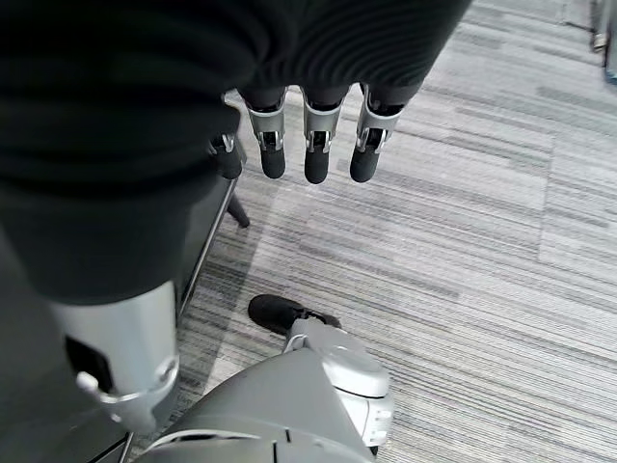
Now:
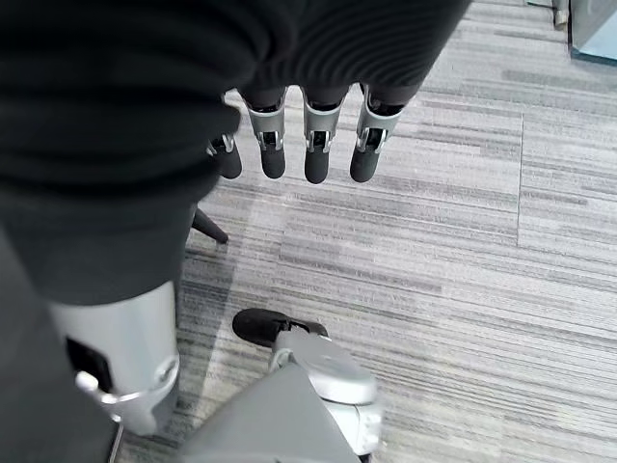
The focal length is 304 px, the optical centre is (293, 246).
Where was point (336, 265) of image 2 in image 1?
[356, 261]
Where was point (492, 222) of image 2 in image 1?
[514, 235]
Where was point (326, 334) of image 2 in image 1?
[340, 327]
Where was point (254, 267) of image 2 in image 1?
[274, 254]
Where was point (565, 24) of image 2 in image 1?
[602, 48]
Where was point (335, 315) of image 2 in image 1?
[351, 310]
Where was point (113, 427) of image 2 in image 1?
hidden
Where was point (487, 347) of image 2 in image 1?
[498, 357]
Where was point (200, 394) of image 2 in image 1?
[209, 373]
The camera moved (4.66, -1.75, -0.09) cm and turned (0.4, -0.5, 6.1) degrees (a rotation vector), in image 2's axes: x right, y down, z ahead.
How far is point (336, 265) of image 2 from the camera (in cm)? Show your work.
In image 1: (356, 261)
Lens distortion: small
Corrected for the turn = (356, 261) rotated by (-0.4, 0.5, -6.1) degrees = (360, 256)
Shift in x = 360 - 336 = 24 px
Pixels from centre = 360 - 293 = 67 px
Depth = (focal length * move right - pixels from centre * move ahead) / shift = (304 * 4.66 - 67 * (-0.09)) / 24 = (1416.64 - (-6.03)) / 24 = 1422.67 / 24 = 59.3 cm
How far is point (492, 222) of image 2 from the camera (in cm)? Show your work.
In image 1: (514, 235)
Lens distortion: small
Corrected for the turn = (514, 235) rotated by (-0.4, 0.5, -6.1) degrees = (516, 213)
Shift in x = 516 - 492 = 24 px
Pixels from centre = 516 - 293 = 223 px
Depth = (focal length * move right - pixels from centre * move ahead) / shift = (304 * 4.66 - 223 * (-0.09)) / 24 = (1416.64 - (-20.07)) / 24 = 1436.71 / 24 = 59.9 cm
